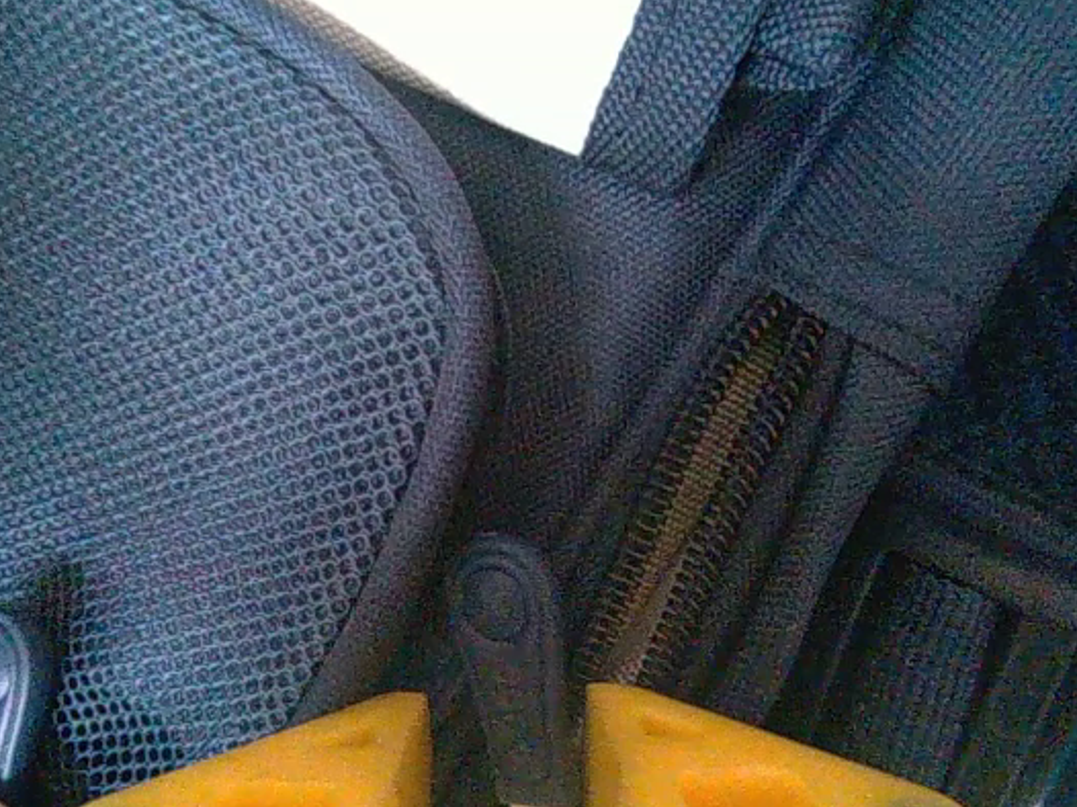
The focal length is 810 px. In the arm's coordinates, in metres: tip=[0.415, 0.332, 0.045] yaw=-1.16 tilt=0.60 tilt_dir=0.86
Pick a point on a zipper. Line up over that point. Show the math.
Zipper: pixel (703, 478)
Spot straight below the gripper: (504, 733)
Gap right in the picture: about 0.024 m
Gap up in the picture: about 0.029 m
Picture right, in the arm's axes = (cos(yaw), sin(yaw)) = (cos(-1.16), sin(-1.16)) = (0.399, -0.917)
Picture up, in the arm's axes = (-sin(yaw), cos(yaw)) = (0.917, 0.399)
Move = gap right * picture right + gap up * picture up = 0.024 * (0.399, -0.917) + 0.029 * (0.917, 0.399) = (0.036, -0.010) m
Target = tip + move = (0.415, 0.332) + (0.036, -0.010) = (0.451, 0.322) m
Distance to move = sqrt(0.036^2 + (-0.010)^2) = 0.037 m
Already lined up (within 0.02 m)? 0.037 >= 0.02, so no
